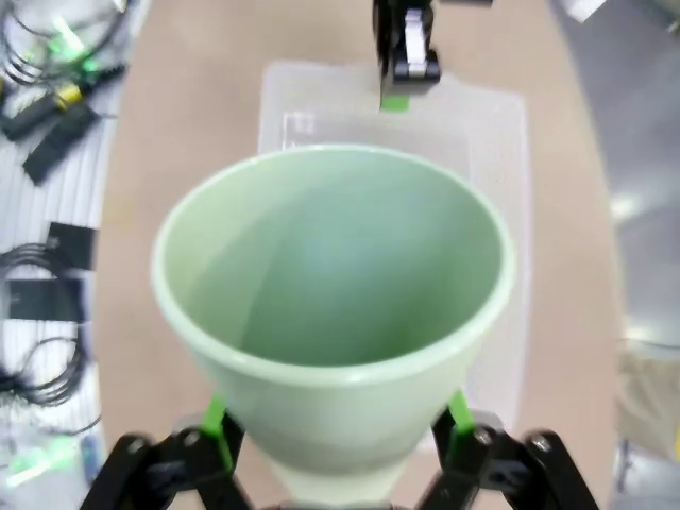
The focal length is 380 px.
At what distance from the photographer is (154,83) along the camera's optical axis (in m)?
0.36

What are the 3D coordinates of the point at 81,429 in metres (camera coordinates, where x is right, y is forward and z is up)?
(-0.371, 0.427, -0.230)

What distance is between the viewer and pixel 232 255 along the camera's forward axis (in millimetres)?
126

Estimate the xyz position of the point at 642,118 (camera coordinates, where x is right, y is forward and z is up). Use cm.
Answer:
(173.2, 162.1, 86.5)

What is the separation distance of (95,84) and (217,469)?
643 millimetres

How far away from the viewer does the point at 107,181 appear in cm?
34.1

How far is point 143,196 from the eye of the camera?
0.35 metres

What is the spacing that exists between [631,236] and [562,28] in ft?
3.96

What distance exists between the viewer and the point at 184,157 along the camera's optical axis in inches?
14.06

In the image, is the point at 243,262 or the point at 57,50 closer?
the point at 243,262

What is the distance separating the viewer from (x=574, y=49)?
159.1cm

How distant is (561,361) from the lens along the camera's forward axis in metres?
0.38

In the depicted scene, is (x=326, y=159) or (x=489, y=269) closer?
(x=489, y=269)

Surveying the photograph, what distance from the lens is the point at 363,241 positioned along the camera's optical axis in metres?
0.14

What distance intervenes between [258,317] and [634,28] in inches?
127.19

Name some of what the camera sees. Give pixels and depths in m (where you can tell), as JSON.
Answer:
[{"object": "basket", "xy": [489, 139]}, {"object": "cup", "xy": [335, 292], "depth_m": 0.156}]

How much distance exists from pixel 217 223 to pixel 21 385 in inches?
22.19

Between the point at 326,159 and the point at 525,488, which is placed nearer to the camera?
the point at 525,488
